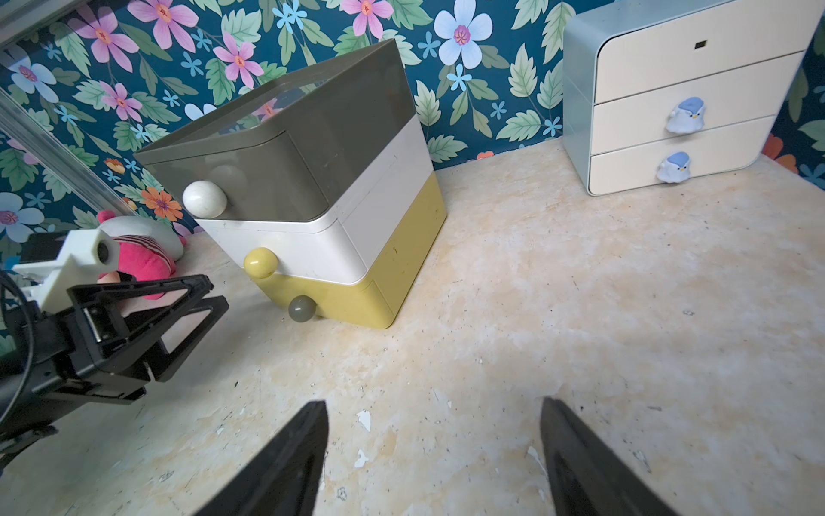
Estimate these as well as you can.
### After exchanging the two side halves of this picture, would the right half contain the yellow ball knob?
yes

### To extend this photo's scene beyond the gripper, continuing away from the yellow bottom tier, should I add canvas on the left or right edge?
right

